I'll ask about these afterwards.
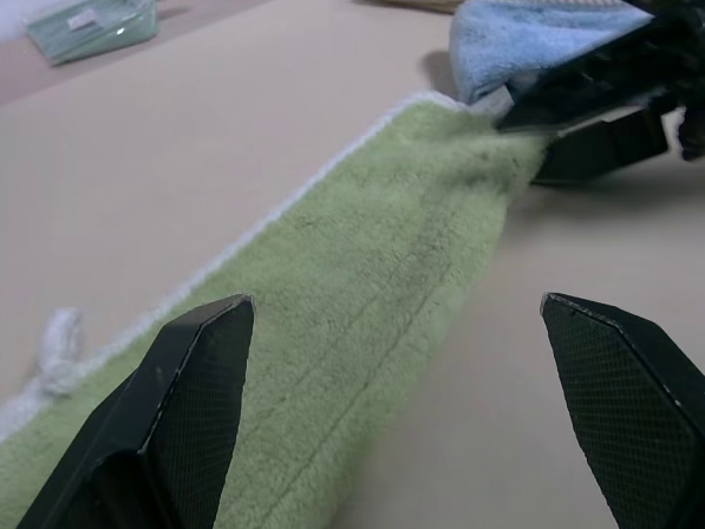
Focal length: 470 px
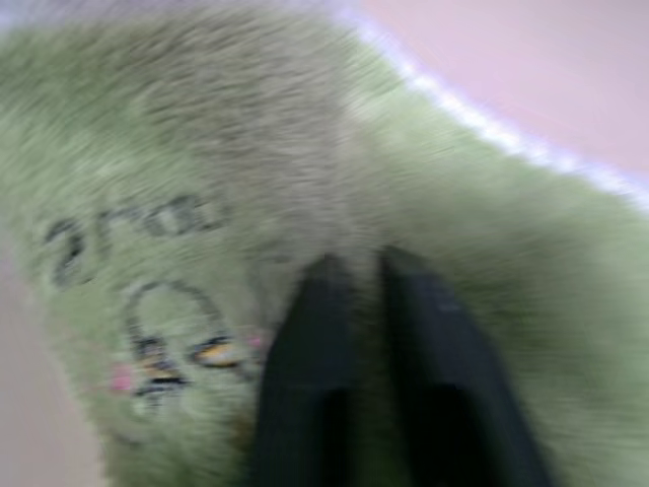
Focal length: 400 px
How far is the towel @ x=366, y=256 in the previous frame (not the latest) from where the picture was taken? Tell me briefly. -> It's about 199 mm away.
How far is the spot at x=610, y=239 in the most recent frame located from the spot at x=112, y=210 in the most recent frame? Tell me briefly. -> ~119 mm
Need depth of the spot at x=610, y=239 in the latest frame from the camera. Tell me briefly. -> Roughly 96 mm from the viewpoint.
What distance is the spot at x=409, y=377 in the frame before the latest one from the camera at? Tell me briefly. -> It's 158 mm away.
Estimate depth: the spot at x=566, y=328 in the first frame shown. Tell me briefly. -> 93 mm or so.
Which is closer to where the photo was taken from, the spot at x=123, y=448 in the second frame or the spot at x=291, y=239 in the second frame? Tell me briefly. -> That's the spot at x=123, y=448 in the second frame.
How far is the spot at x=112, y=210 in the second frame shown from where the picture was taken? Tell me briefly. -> Roughly 92 mm from the viewpoint.
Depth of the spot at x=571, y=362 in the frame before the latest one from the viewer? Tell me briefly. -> Approximately 91 mm.
